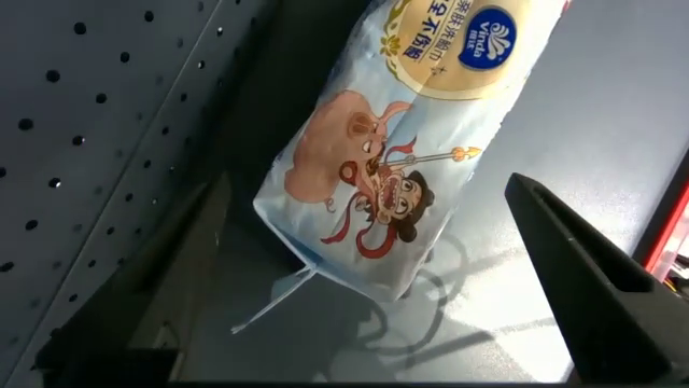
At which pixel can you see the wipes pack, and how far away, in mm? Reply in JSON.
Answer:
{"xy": [371, 183], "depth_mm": 131}

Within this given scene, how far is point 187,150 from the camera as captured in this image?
0.263 meters

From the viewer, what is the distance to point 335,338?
0.782ft

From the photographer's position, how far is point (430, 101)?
0.131 metres

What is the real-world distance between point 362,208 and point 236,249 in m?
0.162

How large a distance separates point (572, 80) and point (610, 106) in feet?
0.087

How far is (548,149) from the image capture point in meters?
0.214

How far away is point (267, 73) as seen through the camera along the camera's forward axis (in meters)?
0.272

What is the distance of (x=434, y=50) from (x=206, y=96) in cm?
18.0

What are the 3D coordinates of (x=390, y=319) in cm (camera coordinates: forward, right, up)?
(23.0, 3.2, -7.8)

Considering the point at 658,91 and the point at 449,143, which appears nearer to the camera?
the point at 449,143

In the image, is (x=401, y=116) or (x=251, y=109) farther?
(x=251, y=109)

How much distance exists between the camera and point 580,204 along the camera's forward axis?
0.207 meters

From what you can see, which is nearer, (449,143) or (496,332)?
(449,143)

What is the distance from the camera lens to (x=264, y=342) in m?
0.254

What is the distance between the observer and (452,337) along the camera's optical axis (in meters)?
0.221

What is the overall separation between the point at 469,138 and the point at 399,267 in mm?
53

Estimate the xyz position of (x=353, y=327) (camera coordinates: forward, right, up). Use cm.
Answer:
(23.6, 0.8, -8.5)
